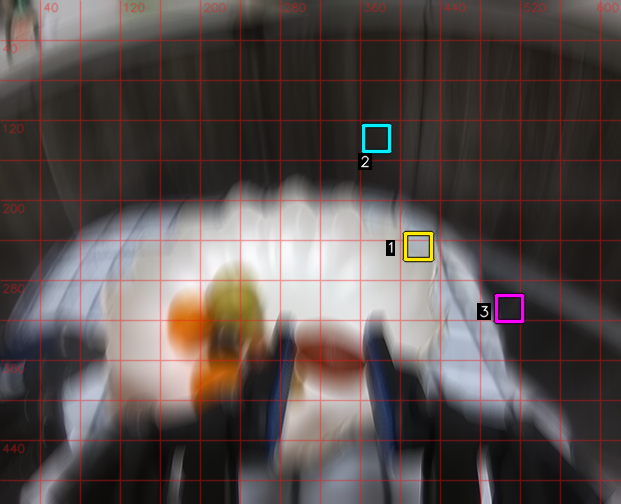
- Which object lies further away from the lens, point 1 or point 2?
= point 2
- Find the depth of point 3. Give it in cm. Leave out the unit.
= 42.0
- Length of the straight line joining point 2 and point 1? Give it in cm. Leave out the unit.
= 20.7
